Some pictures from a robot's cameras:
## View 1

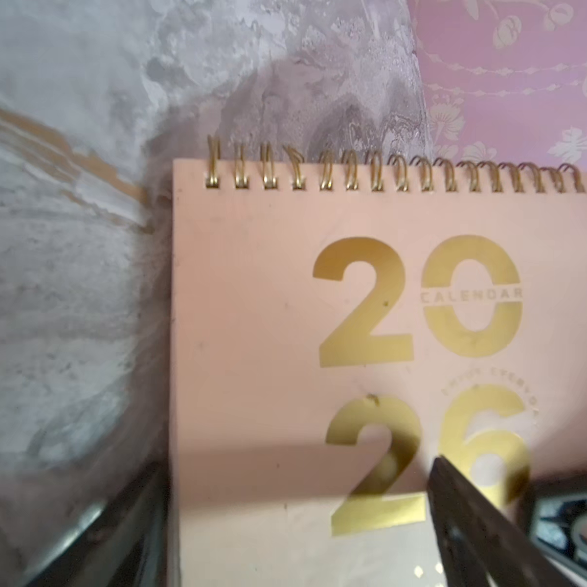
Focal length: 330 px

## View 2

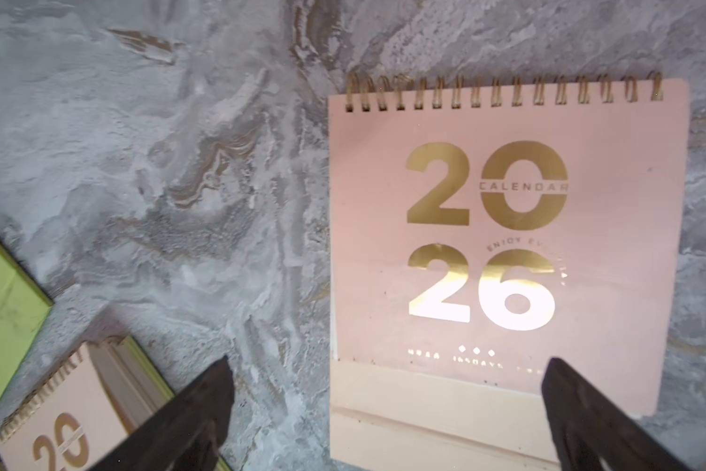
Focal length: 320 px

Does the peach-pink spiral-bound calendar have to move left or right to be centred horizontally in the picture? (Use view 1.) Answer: left
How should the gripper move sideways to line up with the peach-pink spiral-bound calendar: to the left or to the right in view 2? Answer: right
